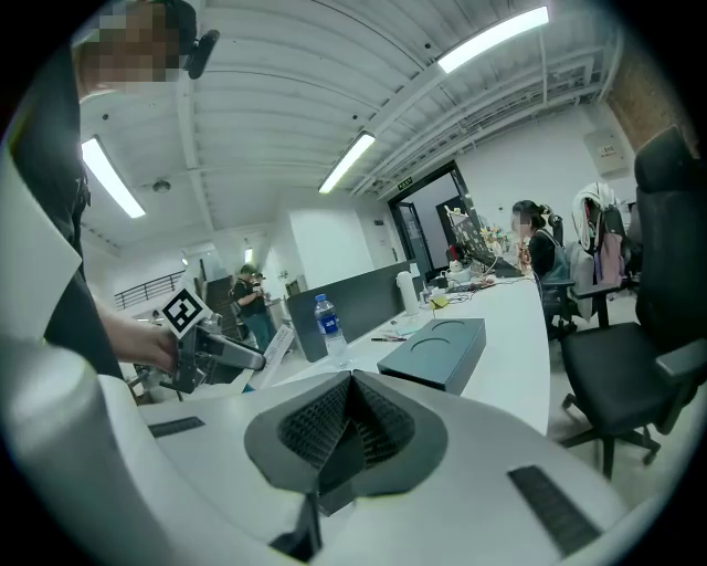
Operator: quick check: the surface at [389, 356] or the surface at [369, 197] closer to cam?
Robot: the surface at [389, 356]
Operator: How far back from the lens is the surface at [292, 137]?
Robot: 60.9 inches
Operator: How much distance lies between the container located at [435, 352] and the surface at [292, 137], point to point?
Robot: 95.6 inches
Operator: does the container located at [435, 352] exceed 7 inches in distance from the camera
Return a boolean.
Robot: true
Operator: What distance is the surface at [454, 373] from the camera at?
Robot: 8.7 inches
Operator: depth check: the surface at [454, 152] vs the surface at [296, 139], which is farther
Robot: the surface at [454, 152]
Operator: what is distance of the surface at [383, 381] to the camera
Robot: 3.5 inches
